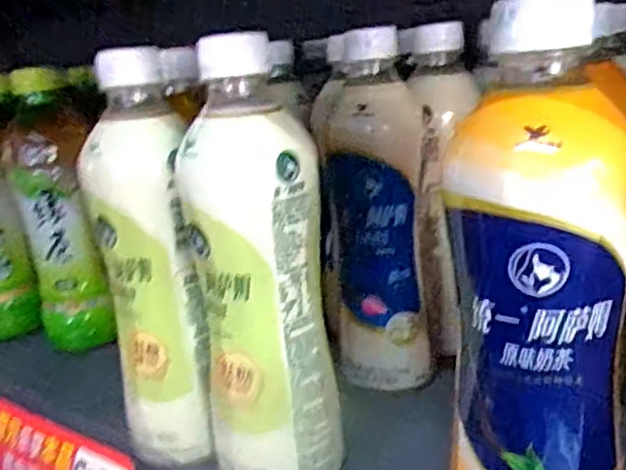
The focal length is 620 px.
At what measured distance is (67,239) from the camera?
47.5 centimetres

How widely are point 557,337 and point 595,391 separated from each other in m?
0.028

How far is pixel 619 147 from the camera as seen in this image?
0.652 ft

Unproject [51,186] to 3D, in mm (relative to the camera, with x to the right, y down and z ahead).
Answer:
(-196, -36, 460)

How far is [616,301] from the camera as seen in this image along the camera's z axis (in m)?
0.203

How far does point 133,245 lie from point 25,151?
0.209 meters

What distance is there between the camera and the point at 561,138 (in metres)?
0.195

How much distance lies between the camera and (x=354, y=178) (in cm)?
35.0

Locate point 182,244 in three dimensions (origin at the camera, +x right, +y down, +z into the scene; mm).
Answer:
(-64, 4, 301)

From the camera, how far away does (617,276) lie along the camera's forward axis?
0.199 metres

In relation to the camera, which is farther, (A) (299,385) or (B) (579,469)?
(A) (299,385)

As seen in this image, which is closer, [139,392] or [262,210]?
[262,210]

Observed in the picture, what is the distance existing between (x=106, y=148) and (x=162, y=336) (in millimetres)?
99

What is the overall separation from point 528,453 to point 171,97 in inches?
8.81

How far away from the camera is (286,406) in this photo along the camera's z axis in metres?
0.284

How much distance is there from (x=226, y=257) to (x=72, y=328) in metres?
0.285

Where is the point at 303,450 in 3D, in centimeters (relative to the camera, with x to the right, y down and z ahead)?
(-0.4, 10.2, 28.9)

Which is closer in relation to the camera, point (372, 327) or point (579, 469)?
point (579, 469)

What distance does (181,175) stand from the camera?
26.9 cm

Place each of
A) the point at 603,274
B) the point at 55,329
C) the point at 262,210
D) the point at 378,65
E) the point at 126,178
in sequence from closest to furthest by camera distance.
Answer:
the point at 603,274 < the point at 262,210 < the point at 126,178 < the point at 378,65 < the point at 55,329

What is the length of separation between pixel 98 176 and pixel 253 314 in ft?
0.316

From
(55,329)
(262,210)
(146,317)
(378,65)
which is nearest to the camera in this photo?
(262,210)

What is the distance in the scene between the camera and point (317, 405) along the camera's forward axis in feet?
0.958
